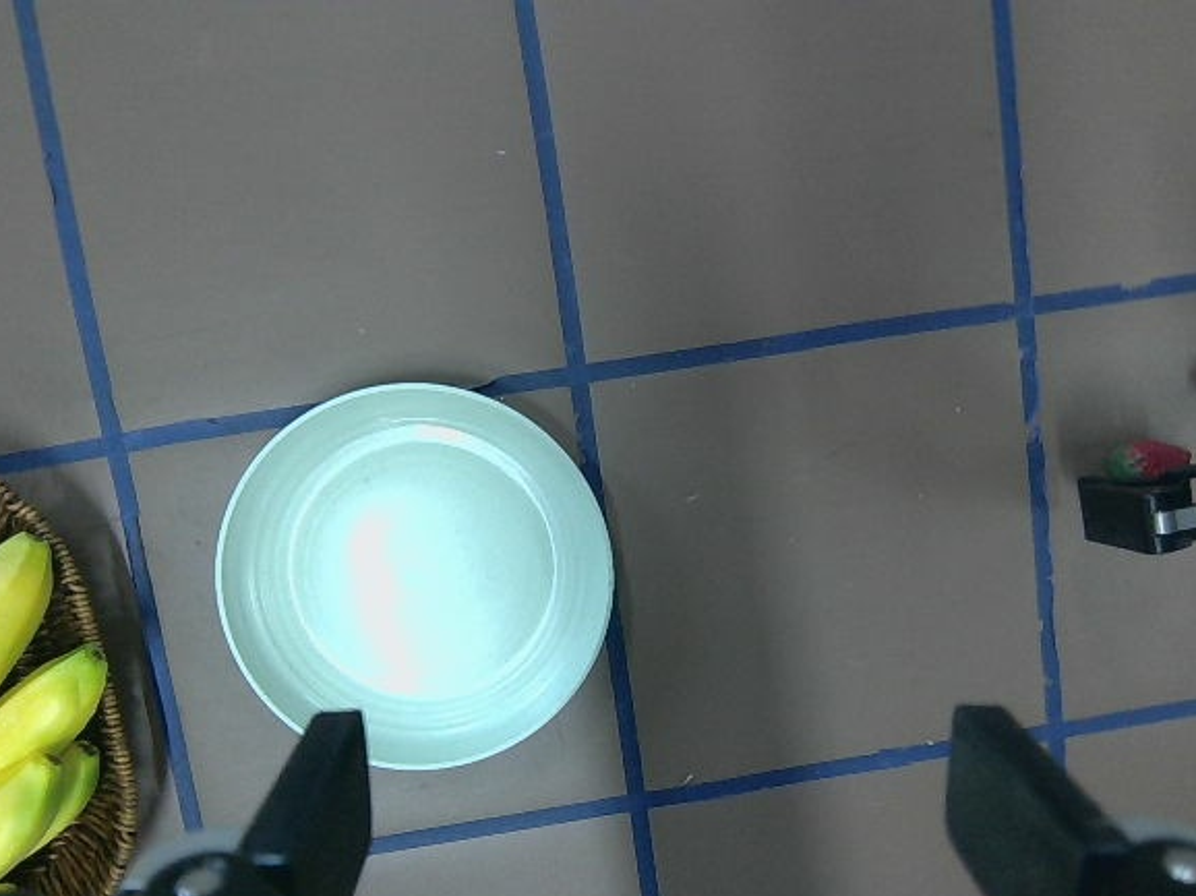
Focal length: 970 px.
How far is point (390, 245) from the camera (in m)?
0.48
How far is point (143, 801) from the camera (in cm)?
51.3
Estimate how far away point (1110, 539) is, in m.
0.46
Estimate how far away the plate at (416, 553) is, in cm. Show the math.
Real size ≈ 19.6 cm
Edge pixels: (235, 493), (596, 655)
Size in pixels = √((596 − 235)² + (655 − 493)²) = 396 px
Distance = focal length × real size / size in pixels = 970 × 19.6 / 396 = 48.0 cm
